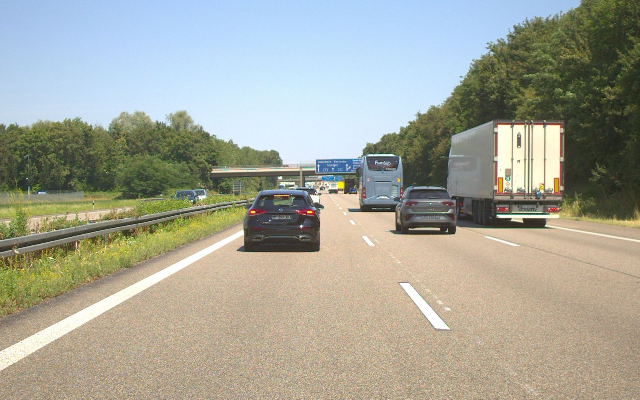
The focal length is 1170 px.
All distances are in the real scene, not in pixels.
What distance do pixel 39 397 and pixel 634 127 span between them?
60404mm

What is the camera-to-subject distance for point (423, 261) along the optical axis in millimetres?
24638

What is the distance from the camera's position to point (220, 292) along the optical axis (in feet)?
56.3

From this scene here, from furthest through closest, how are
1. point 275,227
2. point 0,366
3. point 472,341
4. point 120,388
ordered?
point 275,227
point 472,341
point 0,366
point 120,388

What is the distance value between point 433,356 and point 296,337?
188 cm

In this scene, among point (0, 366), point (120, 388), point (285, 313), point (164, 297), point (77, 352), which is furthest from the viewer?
point (164, 297)

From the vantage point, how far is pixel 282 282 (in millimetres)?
19045

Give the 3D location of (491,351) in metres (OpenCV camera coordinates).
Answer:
(1.63, 1.43, 11.17)

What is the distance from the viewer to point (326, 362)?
10421 millimetres

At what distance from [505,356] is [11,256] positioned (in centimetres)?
1051

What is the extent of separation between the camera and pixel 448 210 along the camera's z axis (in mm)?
36215

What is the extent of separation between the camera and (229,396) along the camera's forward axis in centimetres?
863

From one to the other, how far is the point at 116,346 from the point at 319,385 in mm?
2965

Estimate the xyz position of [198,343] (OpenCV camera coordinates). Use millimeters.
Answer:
(-1209, 1420, 11708)

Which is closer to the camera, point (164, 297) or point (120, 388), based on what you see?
point (120, 388)

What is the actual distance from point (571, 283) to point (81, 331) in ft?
30.8

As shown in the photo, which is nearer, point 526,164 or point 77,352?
point 77,352

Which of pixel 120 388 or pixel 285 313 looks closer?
pixel 120 388

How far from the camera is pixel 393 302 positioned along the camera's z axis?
1581 centimetres

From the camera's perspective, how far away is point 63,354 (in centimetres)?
1080

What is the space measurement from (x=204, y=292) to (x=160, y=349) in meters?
5.99

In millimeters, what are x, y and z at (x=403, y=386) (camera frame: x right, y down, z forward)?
(657, 1457, 9252)

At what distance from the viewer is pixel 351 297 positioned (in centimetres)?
1659
